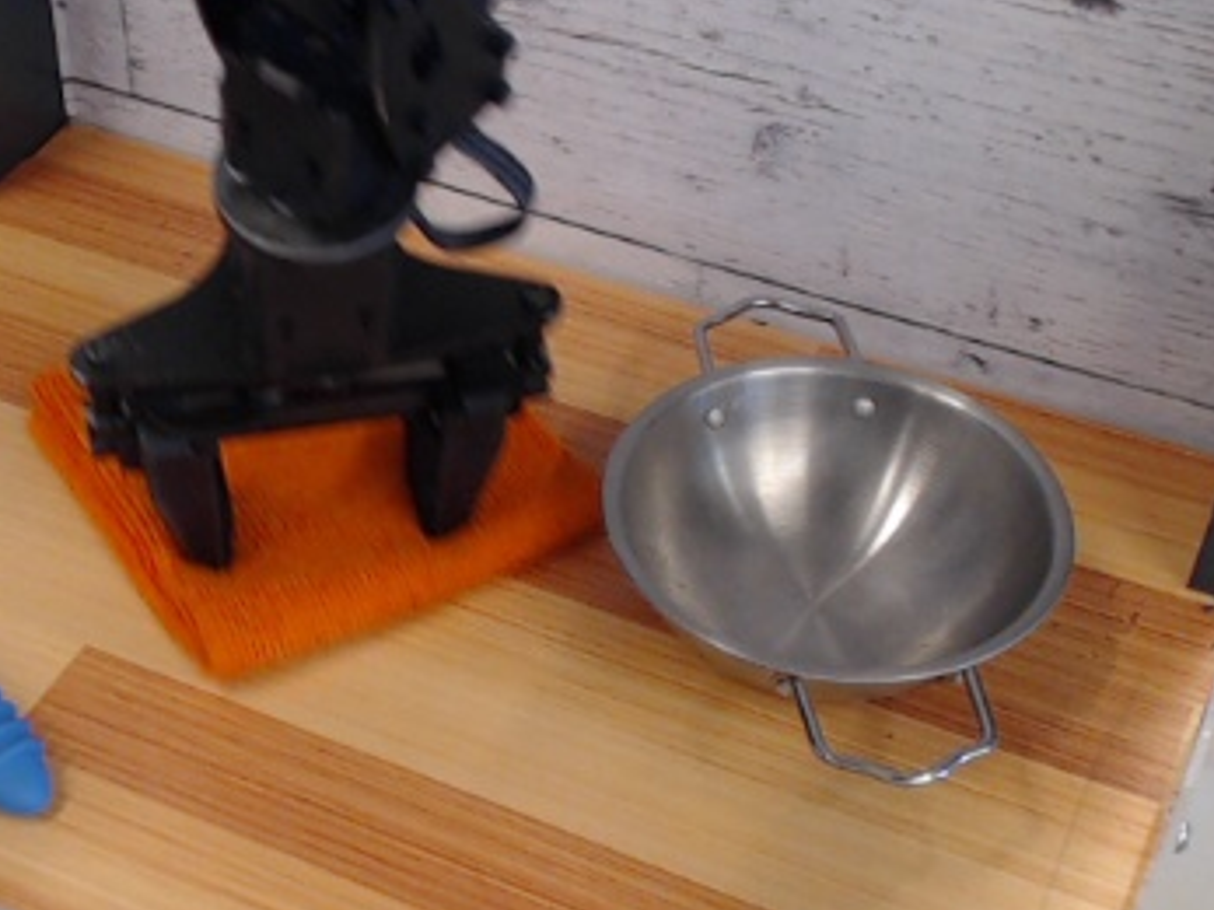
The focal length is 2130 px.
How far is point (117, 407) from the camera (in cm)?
44.6
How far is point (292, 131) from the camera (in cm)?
38.1
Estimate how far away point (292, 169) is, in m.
0.389
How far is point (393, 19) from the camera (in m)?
0.348
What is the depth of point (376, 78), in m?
0.360
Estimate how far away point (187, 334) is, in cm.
43.7
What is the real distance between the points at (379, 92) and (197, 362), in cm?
8.9
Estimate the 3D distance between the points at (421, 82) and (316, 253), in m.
0.041
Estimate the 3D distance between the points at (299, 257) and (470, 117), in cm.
4.1
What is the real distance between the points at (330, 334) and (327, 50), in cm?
6.9
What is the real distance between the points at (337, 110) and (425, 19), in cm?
2.3
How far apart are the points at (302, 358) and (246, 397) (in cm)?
2.5
